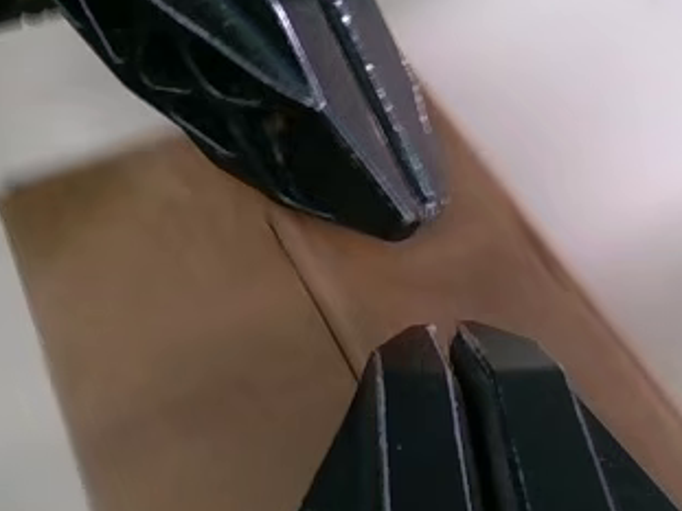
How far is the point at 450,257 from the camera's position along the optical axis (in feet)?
0.385

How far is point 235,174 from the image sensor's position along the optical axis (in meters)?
0.120

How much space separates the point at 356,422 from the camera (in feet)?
0.242

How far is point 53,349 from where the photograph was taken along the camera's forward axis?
125mm

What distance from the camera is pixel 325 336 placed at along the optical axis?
114 millimetres

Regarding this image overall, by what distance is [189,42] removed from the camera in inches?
4.21

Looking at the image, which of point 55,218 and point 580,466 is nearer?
point 580,466

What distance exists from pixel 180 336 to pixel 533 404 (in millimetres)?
56

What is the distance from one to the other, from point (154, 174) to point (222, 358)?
0.030 meters

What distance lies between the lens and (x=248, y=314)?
115 mm

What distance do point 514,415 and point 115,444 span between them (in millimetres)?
61

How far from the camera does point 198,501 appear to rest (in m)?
0.106

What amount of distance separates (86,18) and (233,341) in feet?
0.153

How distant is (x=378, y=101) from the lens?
112 mm

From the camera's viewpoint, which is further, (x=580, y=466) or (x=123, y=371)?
(x=123, y=371)

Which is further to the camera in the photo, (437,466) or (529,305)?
(529,305)

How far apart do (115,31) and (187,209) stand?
25mm

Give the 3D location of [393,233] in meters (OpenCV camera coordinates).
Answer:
(0.007, -0.003, 0.116)

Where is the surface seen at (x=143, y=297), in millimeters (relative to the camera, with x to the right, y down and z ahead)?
(-27, 6, 119)

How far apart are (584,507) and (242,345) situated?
5.9 centimetres

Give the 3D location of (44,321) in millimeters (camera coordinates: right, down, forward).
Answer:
(-43, 10, 126)
